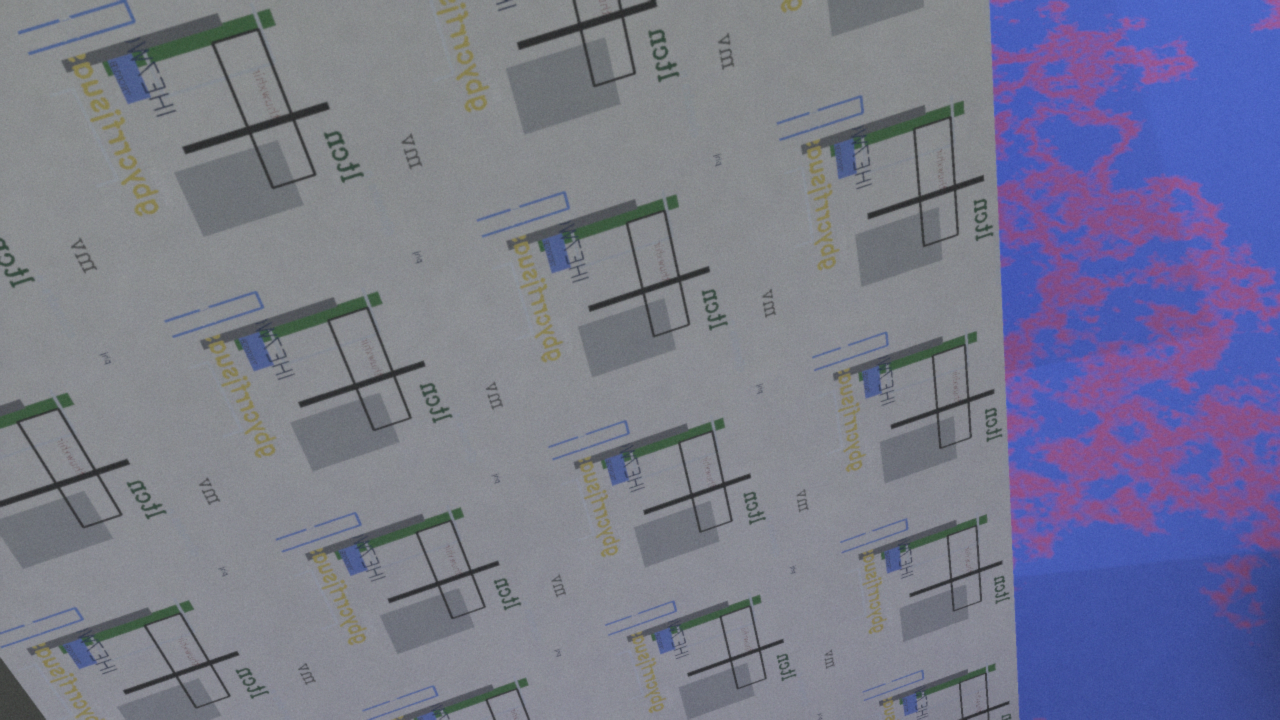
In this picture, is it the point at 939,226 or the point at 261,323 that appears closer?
the point at 261,323

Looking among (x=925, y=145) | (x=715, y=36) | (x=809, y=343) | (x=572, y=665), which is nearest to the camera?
(x=715, y=36)

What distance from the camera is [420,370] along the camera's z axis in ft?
0.88

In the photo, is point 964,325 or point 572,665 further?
point 572,665

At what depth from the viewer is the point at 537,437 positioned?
0.28m

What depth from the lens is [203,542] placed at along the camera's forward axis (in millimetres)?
278

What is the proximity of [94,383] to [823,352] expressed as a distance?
0.433 feet

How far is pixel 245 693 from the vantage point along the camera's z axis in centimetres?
30.4

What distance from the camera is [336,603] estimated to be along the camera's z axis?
29.6 centimetres

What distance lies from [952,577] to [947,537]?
0.01 meters

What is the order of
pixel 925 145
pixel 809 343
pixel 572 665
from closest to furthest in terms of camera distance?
pixel 925 145, pixel 809 343, pixel 572 665

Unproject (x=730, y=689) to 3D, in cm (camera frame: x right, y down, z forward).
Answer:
(2.1, 7.5, 34.6)

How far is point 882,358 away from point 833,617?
7.3 centimetres

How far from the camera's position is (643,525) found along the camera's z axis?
0.31m

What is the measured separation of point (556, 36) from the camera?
237mm

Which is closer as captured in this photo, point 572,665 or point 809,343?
point 809,343

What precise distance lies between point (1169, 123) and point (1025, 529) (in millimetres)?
212

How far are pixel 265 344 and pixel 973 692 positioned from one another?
20.5 cm

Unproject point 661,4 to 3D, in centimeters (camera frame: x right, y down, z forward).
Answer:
(0.3, -5.6, 23.9)

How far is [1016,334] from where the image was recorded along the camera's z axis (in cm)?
50.1

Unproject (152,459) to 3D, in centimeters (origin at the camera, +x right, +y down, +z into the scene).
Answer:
(-8.4, 1.7, 26.3)

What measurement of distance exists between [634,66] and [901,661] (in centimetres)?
17.6

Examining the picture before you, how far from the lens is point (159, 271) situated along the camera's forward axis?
0.24 metres
